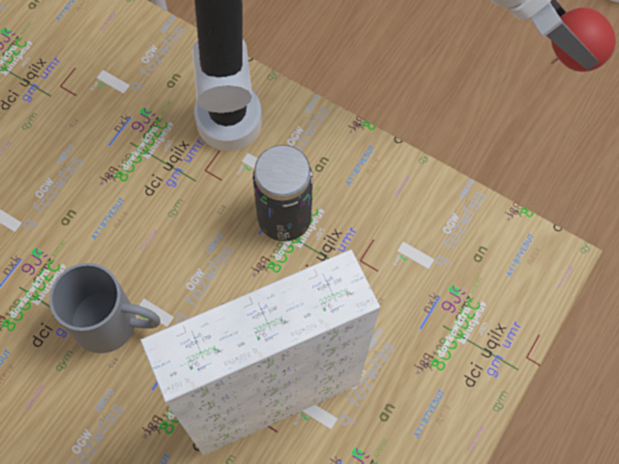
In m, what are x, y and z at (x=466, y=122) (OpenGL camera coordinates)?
(0.317, 0.222, -1.920)

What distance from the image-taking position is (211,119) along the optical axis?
1.123 metres

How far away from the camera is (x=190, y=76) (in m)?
1.183

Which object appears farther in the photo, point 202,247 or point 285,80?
point 285,80

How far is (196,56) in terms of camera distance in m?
1.039

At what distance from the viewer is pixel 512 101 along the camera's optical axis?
1.938m

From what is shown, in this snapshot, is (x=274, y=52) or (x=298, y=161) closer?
(x=298, y=161)

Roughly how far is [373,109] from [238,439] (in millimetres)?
1043

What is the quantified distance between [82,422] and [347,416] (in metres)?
0.287

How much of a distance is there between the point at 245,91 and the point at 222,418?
0.356 metres

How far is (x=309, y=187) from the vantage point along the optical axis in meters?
1.004

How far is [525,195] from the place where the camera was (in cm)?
186.3

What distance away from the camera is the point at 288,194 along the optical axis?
0.981 metres

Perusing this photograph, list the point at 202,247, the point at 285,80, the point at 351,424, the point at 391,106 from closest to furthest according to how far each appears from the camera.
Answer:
the point at 351,424 < the point at 202,247 < the point at 285,80 < the point at 391,106

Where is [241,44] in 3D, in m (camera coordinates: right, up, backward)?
(-0.071, 0.194, -0.985)

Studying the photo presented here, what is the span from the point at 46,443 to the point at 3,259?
8.68 inches

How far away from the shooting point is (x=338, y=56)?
1972 mm
